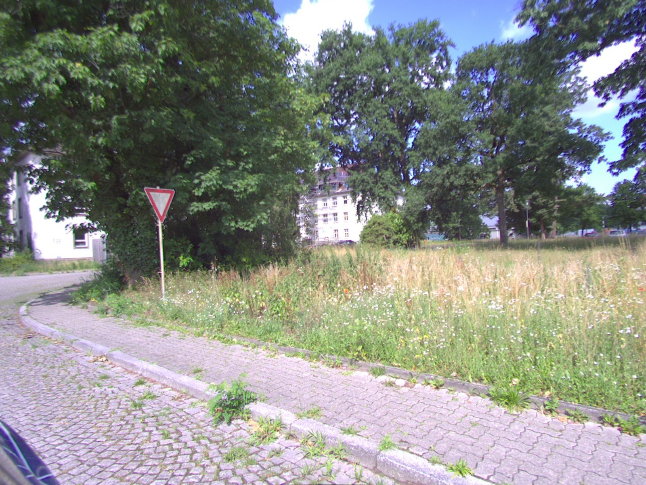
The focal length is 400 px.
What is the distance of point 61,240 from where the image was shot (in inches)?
1712

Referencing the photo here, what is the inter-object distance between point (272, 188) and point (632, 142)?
21824 mm

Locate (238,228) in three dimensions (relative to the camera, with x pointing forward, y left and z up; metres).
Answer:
(11.61, 2.43, 0.39)

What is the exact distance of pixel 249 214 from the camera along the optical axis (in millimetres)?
12177

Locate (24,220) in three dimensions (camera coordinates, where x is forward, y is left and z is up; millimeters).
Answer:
(44351, 32276, 2355)

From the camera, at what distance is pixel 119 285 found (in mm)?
11537

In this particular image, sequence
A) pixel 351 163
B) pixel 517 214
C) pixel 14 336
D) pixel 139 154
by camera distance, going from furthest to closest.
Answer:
pixel 517 214 > pixel 351 163 > pixel 139 154 > pixel 14 336

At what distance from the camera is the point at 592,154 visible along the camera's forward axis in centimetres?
2864

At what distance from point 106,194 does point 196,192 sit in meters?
2.57

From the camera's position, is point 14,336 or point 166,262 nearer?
point 14,336

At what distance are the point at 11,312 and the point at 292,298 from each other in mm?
9762

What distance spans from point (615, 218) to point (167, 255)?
254ft

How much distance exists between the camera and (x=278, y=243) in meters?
19.9

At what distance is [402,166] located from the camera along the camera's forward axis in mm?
47473

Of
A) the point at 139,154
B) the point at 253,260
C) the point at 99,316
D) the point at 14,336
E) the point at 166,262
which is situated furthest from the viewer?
the point at 253,260

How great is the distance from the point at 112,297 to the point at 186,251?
2.73 meters

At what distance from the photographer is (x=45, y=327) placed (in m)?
8.33

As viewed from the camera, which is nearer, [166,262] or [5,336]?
[5,336]

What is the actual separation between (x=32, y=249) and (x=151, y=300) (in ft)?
138

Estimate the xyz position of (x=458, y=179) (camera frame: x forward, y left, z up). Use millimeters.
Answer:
(31465, -10634, 4844)

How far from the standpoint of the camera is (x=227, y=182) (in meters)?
11.6

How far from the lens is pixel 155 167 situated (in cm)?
1306

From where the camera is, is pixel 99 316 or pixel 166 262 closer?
pixel 99 316
